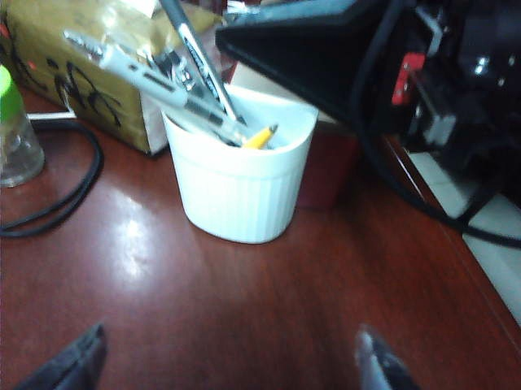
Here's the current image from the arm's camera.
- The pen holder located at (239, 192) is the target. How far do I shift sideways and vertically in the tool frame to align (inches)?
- 0.3 in left, 1.0 in down
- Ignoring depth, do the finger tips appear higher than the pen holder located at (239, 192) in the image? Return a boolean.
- false
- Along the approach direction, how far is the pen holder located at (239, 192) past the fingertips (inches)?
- about 5.0 in
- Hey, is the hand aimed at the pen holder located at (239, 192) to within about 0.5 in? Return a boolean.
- false
